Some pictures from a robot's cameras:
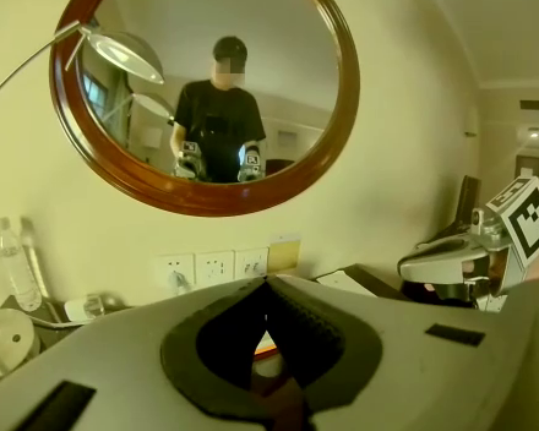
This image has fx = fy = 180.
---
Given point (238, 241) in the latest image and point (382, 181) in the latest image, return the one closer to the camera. point (238, 241) in the latest image
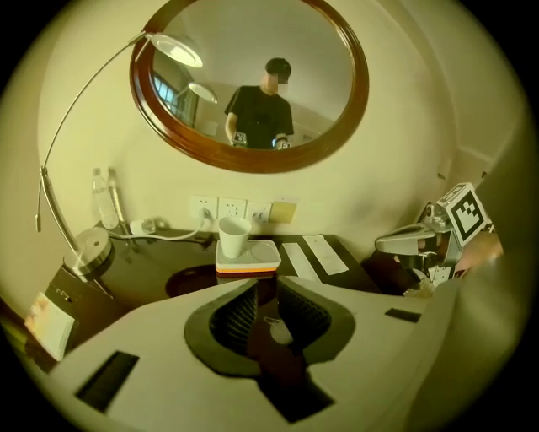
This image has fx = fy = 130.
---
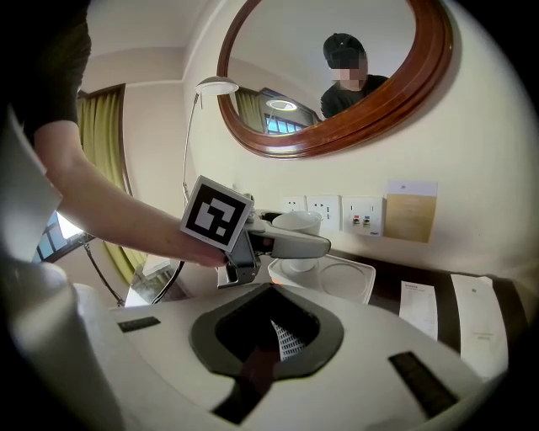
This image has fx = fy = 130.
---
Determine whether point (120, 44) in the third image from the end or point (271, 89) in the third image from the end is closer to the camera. The closer one is point (120, 44) in the third image from the end.
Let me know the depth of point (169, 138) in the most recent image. 82.2 cm.
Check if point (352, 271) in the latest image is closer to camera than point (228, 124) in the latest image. yes
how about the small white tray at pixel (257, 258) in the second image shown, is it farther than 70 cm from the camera no
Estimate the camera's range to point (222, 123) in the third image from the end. Approximately 34.8 cm.
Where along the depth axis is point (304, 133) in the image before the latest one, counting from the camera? About 35.2 cm from the camera.
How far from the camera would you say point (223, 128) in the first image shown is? That's 35.3 cm.
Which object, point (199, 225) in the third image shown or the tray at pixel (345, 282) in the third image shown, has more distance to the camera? The tray at pixel (345, 282) in the third image shown is deeper.
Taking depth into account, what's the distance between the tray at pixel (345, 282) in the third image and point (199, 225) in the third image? About 21.9 cm.
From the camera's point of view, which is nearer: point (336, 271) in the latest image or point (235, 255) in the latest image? Point (235, 255) in the latest image is nearer the lens.
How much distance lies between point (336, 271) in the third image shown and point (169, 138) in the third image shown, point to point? Around 142.6 cm.
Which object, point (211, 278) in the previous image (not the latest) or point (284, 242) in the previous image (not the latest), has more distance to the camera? That's point (284, 242) in the previous image (not the latest).
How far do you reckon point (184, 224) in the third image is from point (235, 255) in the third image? About 6.7 cm apart.
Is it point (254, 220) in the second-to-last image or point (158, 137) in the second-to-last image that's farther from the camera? That would be point (254, 220) in the second-to-last image.
